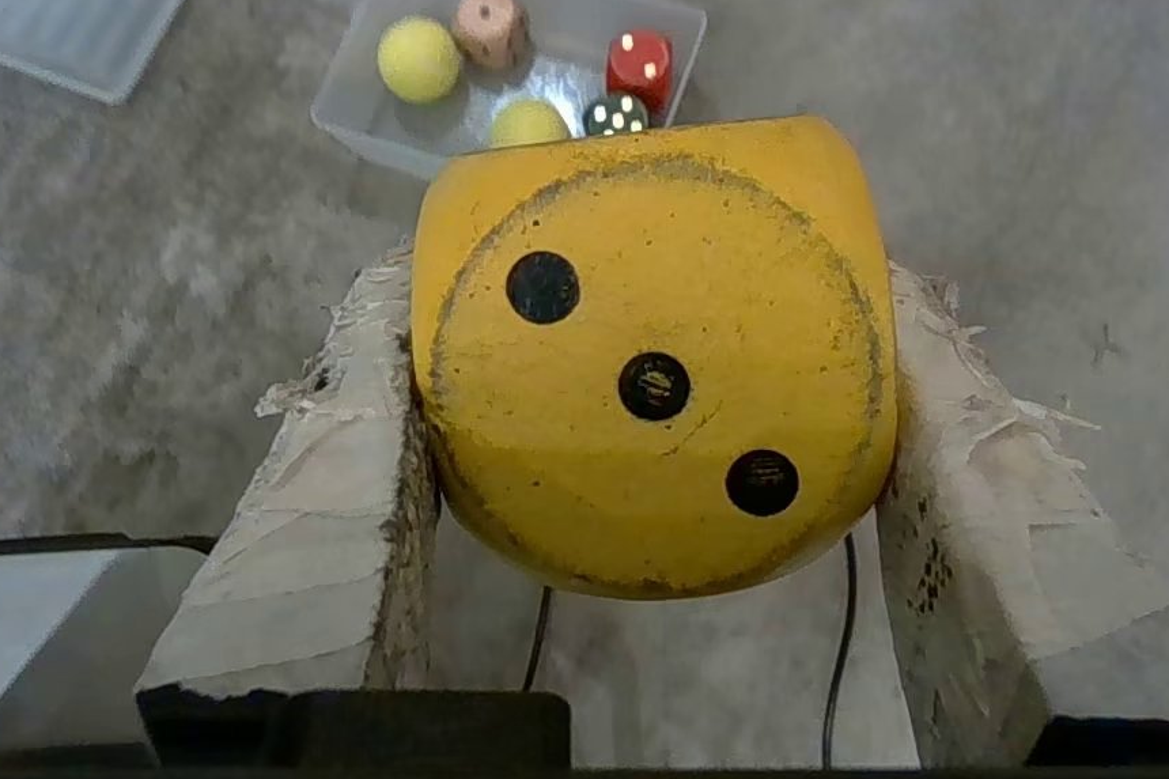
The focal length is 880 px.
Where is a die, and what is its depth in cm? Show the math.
Location: (638, 63)
Endpoints: (639, 30), (639, 98)
Size in the image = 98 − 30 = 68 px
True size ≈ 5.3 cm
Distance from the camera = focal length × true size / size in the image = 880 × 5.3 / 68 = 68.6 cm
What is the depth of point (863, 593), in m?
0.609
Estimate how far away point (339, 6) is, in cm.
76.2
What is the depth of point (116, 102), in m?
0.759
